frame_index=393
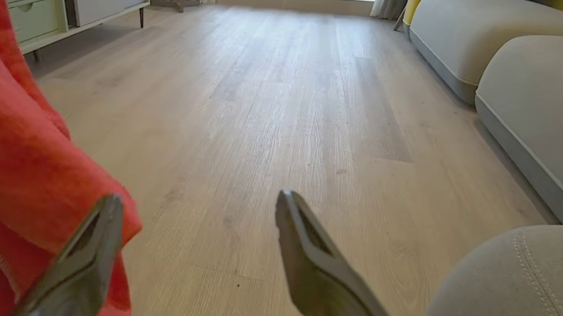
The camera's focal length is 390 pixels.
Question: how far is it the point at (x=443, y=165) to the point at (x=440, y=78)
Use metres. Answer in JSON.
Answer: {"value_m": 0.95}

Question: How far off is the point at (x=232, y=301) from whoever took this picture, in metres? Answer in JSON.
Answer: {"value_m": 0.74}

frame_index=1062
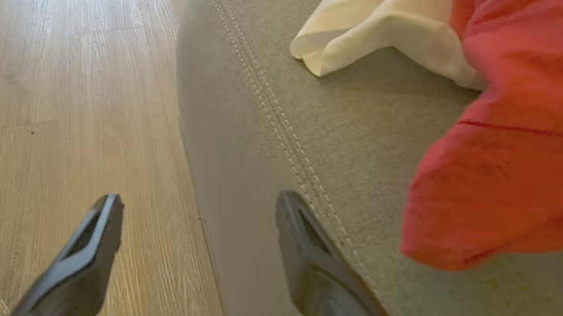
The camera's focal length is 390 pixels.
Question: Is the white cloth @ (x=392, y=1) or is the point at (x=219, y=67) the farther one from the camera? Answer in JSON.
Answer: {"value": "point at (x=219, y=67)"}

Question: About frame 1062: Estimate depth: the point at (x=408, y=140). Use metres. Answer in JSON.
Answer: {"value_m": 0.22}

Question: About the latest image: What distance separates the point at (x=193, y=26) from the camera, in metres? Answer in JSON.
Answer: {"value_m": 0.37}

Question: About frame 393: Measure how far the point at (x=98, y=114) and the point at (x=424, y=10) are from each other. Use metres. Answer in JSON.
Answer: {"value_m": 2.04}

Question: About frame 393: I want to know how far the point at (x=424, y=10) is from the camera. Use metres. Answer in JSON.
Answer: {"value_m": 2.49}

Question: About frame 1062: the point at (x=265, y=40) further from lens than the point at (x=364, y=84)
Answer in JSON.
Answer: {"value": true}

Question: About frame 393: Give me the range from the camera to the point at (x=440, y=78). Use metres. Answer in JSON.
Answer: {"value_m": 2.12}

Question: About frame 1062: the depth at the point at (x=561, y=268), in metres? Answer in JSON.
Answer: {"value_m": 0.17}

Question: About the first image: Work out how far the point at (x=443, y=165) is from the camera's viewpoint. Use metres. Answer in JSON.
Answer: {"value_m": 1.32}

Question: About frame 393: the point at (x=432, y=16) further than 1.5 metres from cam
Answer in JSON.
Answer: {"value": true}

